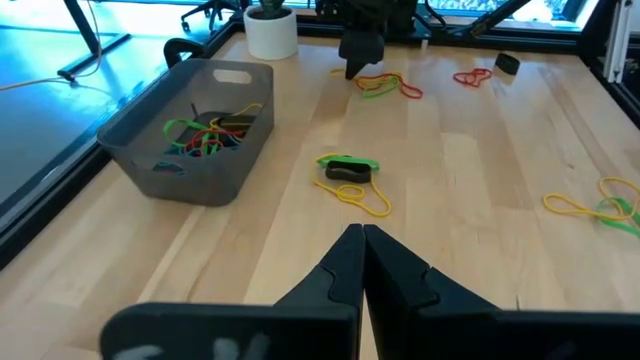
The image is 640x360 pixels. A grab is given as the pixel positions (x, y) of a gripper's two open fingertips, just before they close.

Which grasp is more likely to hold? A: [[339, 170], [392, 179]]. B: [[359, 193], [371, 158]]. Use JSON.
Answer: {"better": "B", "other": "finger_hits_object"}

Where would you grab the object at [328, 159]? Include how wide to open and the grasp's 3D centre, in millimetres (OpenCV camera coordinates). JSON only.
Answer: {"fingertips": [[348, 195], [349, 153]], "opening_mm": 73, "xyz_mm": [32, -12, 395]}

